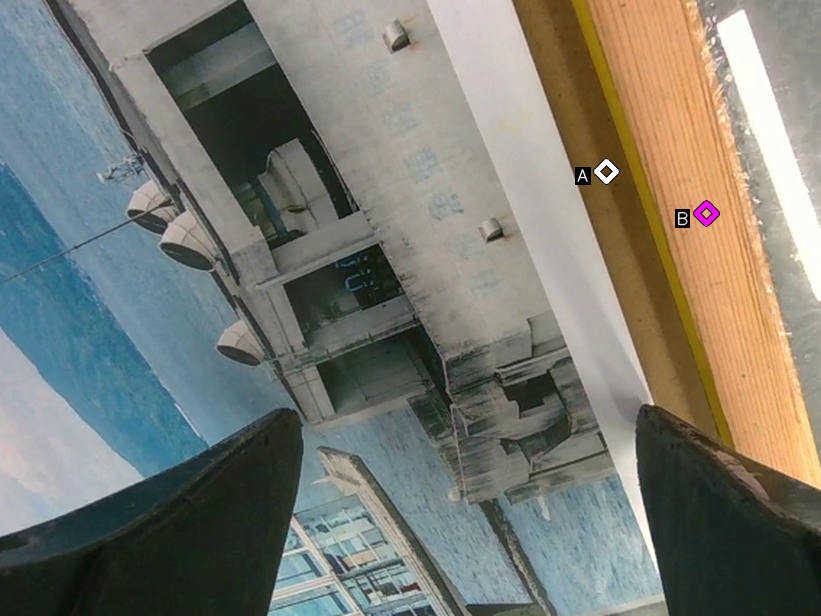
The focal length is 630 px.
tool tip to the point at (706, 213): 70 mm.
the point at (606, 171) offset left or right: Right by 29 mm.
